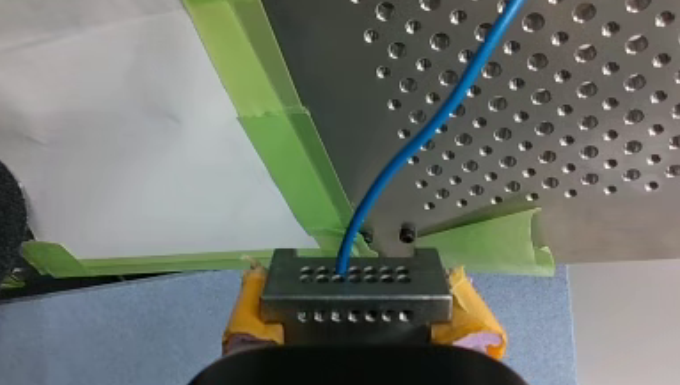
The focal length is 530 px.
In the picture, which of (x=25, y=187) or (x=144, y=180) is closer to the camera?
(x=144, y=180)

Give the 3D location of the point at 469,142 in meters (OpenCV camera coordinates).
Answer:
(0.071, -0.027, 0.293)

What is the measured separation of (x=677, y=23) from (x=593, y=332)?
372 mm

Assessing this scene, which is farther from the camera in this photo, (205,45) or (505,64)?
(205,45)

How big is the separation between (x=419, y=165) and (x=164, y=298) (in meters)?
0.295

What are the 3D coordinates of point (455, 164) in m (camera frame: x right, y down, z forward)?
(0.066, -0.016, 0.306)

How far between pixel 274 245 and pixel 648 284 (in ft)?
1.081

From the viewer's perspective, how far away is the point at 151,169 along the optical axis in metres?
0.369

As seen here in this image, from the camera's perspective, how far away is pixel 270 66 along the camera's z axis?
0.918 feet

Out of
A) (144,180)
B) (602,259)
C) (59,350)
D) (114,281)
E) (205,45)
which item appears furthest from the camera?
(59,350)

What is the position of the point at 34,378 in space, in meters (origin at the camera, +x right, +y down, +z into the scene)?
(-0.328, 0.201, 0.573)

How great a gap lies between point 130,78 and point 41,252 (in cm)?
26.6

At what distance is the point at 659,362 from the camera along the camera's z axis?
549 millimetres

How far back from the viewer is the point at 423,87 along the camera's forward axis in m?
0.270

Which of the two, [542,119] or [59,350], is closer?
[542,119]

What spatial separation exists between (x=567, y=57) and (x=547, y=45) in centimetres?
1.1

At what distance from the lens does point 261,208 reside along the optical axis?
376mm

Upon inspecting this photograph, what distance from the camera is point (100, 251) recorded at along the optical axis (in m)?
0.473

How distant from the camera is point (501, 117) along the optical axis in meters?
0.275

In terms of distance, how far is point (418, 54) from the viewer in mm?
257

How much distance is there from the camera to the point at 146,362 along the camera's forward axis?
53.3 cm

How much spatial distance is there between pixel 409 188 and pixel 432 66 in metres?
0.090

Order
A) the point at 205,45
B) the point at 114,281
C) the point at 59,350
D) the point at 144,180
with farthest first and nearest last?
the point at 59,350 > the point at 114,281 > the point at 144,180 > the point at 205,45
